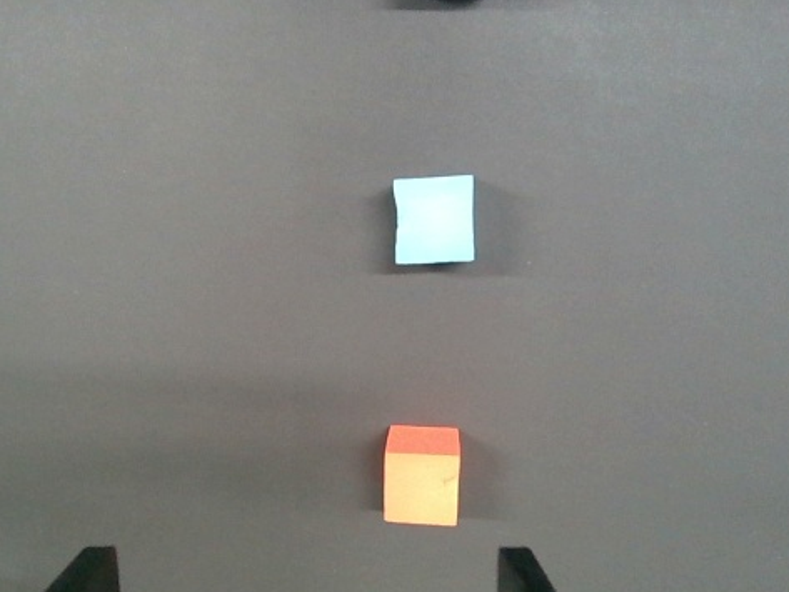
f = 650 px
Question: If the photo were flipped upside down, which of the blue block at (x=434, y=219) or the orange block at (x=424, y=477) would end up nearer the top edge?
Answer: the orange block

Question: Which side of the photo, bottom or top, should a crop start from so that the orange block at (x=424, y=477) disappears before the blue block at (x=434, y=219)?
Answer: bottom

